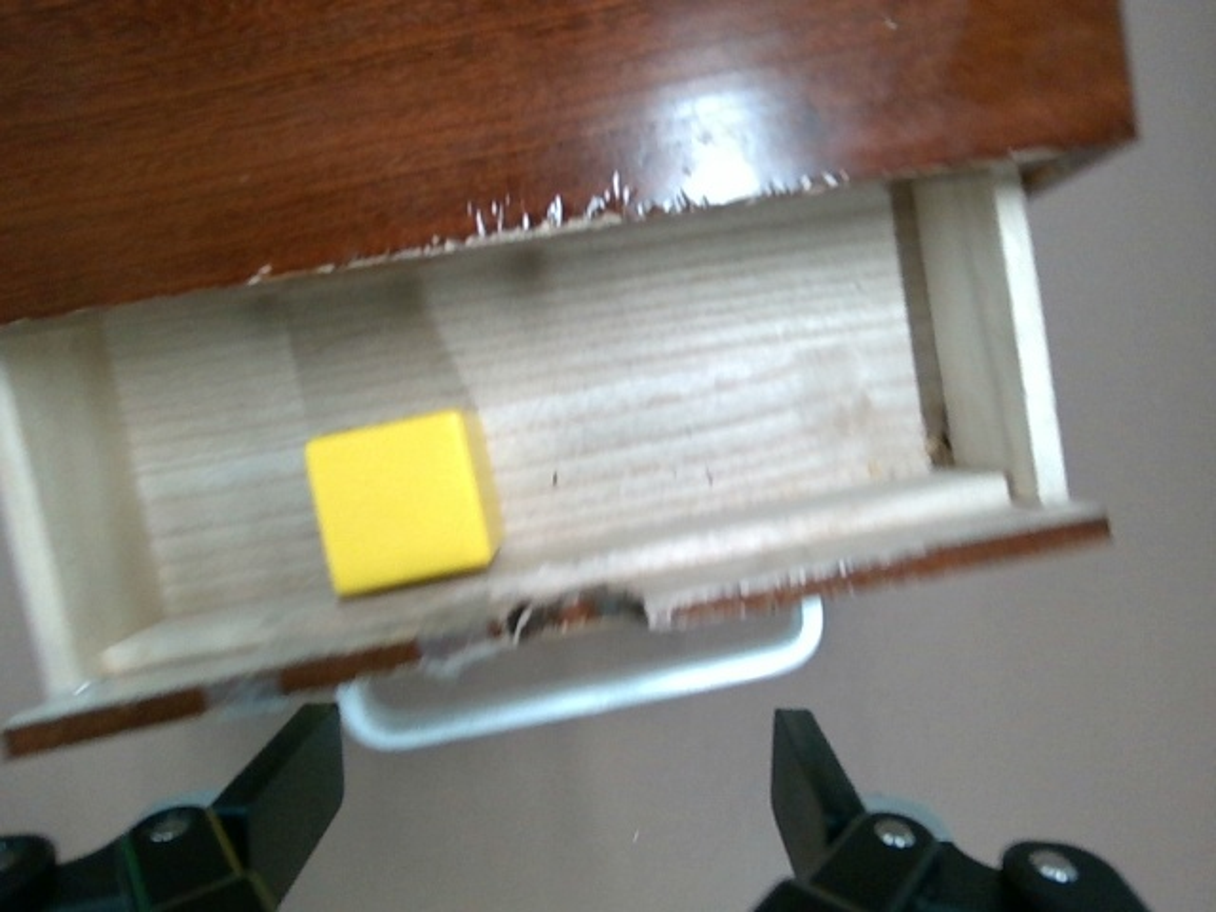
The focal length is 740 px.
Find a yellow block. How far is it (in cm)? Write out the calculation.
Location: (403, 489)
Edge pixels: (390, 424), (421, 580)
Apparent size = sqrt((421 - 390)**2 + (580 - 424)**2) = 159 px
Real size ~ 4.8 cm
Distance = focal length * real size / apparent size = 740 * 4.8 / 159 = 22.3 cm
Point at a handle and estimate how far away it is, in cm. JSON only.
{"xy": [382, 726], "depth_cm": 23.9}
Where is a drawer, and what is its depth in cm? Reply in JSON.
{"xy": [753, 407], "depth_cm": 27.5}
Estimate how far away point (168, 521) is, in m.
0.27
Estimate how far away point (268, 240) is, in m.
0.18
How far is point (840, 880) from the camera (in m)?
0.09
